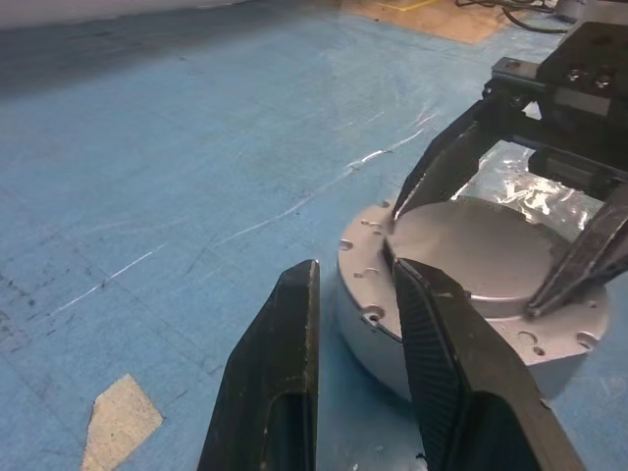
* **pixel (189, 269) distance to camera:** 0.176m
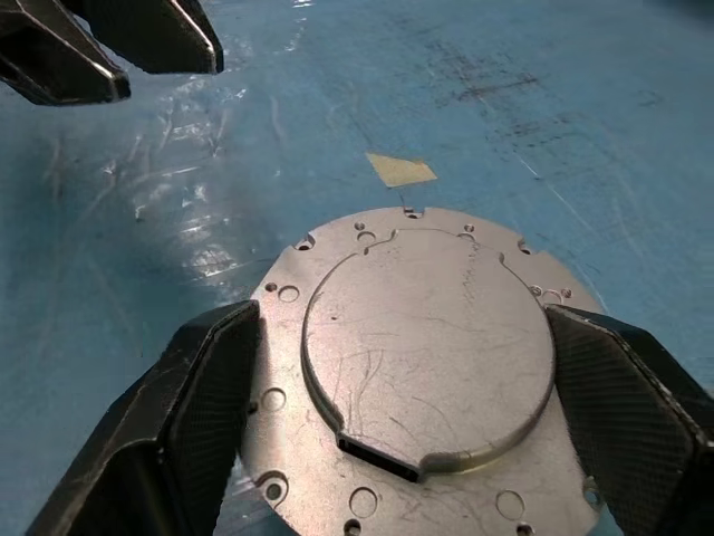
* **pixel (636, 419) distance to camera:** 0.068m
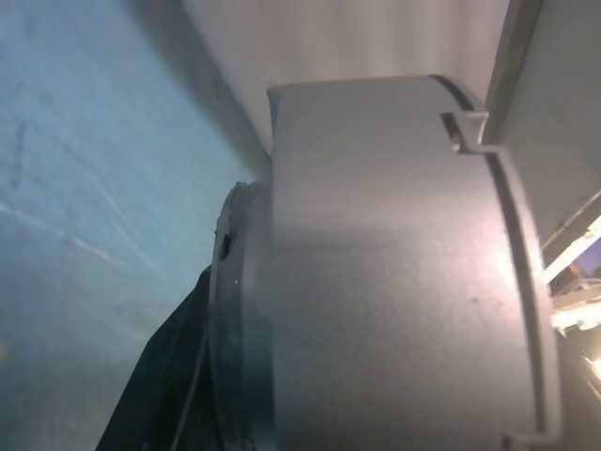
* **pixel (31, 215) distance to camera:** 0.133m
